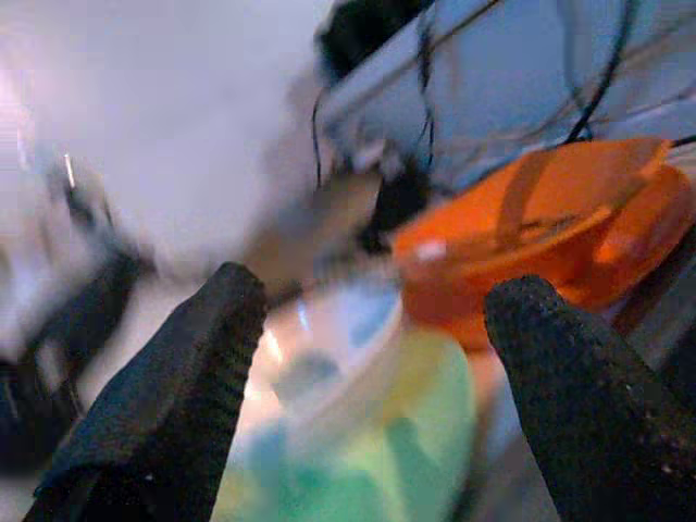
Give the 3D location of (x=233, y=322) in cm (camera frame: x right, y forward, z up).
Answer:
(-2.1, 8.1, -1.3)

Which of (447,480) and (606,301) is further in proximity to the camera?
(606,301)

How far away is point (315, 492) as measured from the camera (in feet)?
0.770

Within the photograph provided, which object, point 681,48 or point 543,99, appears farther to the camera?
point 543,99

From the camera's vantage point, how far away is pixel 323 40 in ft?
2.431

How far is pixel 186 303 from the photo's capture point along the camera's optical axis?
0.081m

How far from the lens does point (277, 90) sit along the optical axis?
32.32 inches

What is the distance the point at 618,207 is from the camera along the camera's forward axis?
24.0 cm

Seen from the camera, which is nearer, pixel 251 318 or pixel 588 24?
pixel 251 318

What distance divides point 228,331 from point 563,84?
0.450 meters

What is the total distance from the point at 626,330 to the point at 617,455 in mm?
208

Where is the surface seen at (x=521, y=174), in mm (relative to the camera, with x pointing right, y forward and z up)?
(158, 383, 69)

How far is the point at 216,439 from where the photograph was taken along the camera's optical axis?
7.0 centimetres

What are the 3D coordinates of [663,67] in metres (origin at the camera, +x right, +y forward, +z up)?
(0.266, 0.356, 0.152)

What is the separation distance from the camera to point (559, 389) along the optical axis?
0.240ft

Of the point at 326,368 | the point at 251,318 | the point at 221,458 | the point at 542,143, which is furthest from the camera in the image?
the point at 542,143

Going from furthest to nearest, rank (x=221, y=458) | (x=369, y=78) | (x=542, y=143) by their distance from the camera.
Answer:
(x=369, y=78) → (x=542, y=143) → (x=221, y=458)

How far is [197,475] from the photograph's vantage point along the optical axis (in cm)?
6.4

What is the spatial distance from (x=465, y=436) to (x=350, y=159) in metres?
0.595

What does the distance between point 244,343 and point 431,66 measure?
52.5 cm

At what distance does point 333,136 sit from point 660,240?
0.634 metres

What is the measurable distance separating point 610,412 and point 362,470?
0.655ft

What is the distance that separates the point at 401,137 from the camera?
26.33 inches
